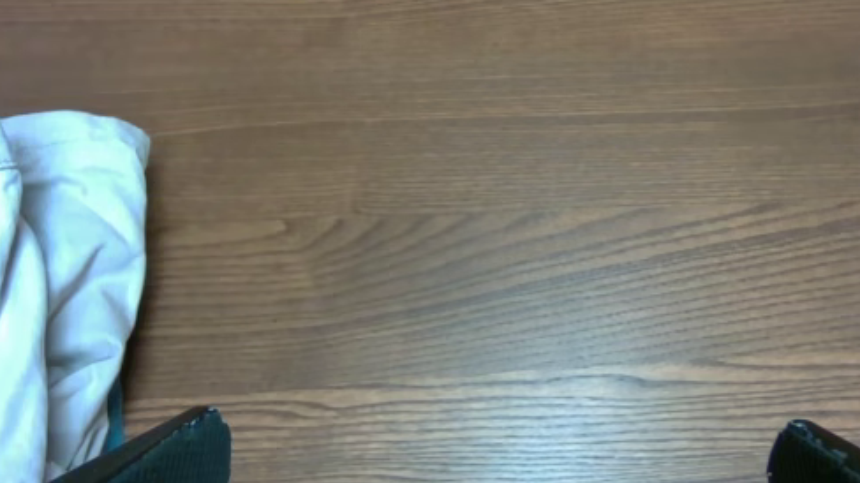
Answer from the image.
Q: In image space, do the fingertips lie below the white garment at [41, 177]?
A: yes
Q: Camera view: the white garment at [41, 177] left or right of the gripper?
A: left
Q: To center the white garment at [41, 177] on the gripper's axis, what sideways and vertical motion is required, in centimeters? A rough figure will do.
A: left by 28 centimeters, then down by 4 centimeters
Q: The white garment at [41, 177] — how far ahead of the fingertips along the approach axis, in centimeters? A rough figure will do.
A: 25 centimeters
